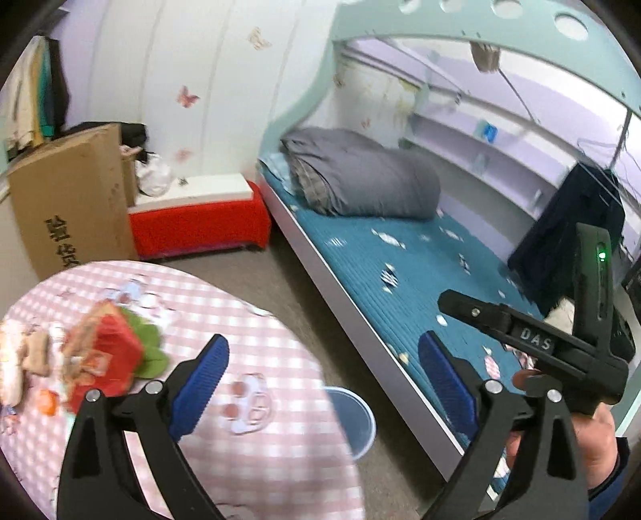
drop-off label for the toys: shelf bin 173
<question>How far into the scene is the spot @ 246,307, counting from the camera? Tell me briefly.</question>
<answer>Somewhere near 11 in.</answer>
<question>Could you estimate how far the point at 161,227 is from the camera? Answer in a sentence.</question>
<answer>The depth is 41 in.</answer>
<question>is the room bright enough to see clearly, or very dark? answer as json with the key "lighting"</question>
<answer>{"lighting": "bright enough to see clearly"}</answer>
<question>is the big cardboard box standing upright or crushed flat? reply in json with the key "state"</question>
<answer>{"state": "standing upright"}</answer>
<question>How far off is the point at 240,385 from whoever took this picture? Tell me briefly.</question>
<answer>9 in or so.</answer>
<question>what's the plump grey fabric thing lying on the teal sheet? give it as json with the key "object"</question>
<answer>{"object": "pillow"}</answer>
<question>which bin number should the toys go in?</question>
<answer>shelf bin 173</answer>
